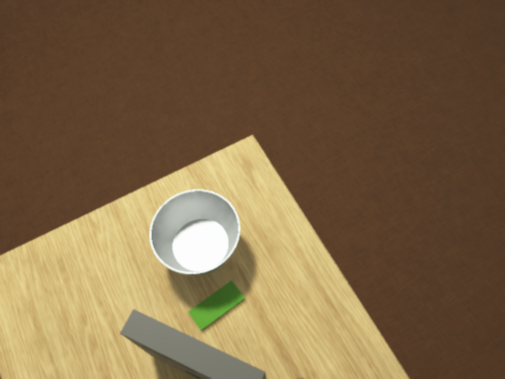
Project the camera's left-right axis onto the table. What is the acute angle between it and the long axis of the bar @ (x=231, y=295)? 36°
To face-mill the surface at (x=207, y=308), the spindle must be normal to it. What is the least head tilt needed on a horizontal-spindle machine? 90°
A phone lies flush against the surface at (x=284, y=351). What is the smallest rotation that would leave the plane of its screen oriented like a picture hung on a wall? 90°
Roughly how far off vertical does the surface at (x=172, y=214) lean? 21°
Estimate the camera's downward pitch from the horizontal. 63°
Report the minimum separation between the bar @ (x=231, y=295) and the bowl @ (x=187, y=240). 1.1 inches
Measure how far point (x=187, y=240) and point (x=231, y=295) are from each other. 4.5 inches
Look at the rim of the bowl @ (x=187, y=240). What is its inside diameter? 5.1 inches
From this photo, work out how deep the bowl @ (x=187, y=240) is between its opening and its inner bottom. 2.3 inches
